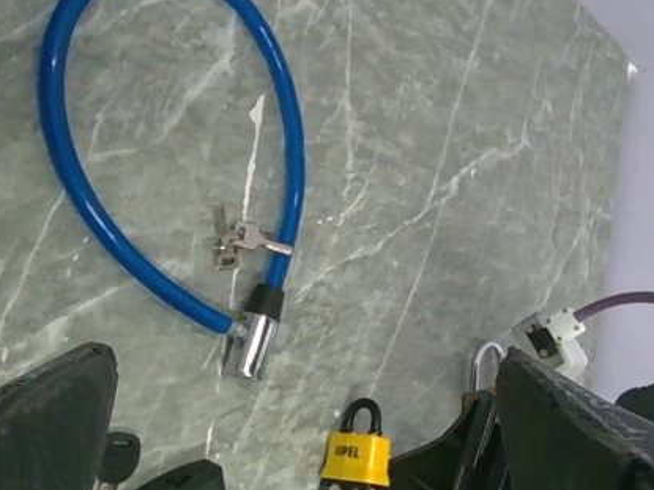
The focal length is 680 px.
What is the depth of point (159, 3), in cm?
39.1
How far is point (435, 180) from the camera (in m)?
0.60
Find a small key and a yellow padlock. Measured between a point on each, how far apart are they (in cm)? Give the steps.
Small key: at (122, 454), depth ≈ 38.1 cm
Yellow padlock: at (358, 454), depth ≈ 48.8 cm
Offset across the image ≈ 14.0 cm
Depth offset = 48.8 − 38.1 = 10.7 cm
Distance = √(offset across the image² + depth offset²) = √(14.0² + 10.7²) = 17.6 cm
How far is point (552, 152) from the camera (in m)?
0.75
